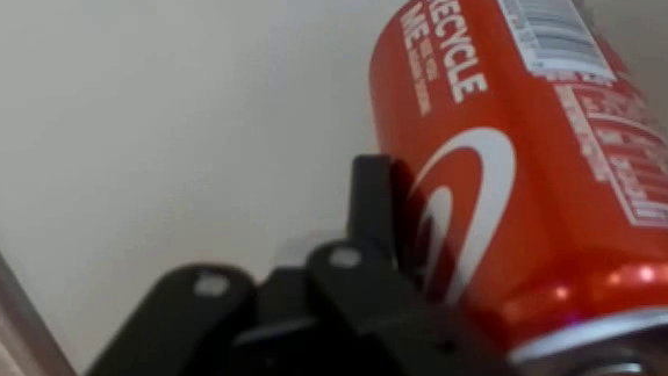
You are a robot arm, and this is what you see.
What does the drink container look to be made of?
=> It looks like it is made of metal.
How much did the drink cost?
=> I can't tell the price of the drink from this photo.
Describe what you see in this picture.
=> A red drink can with white markings lies on its side on a plain, pale surface. Black gripper parts reach in from the bottom of the view, right beside the can. A brownish strip shows in the lower left corner.
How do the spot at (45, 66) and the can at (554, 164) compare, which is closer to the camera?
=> The can at (554, 164).
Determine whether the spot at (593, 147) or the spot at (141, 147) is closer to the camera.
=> The spot at (593, 147).
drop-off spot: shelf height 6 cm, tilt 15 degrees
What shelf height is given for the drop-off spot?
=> The shelf height given for the drop-off spot is 6 cm.
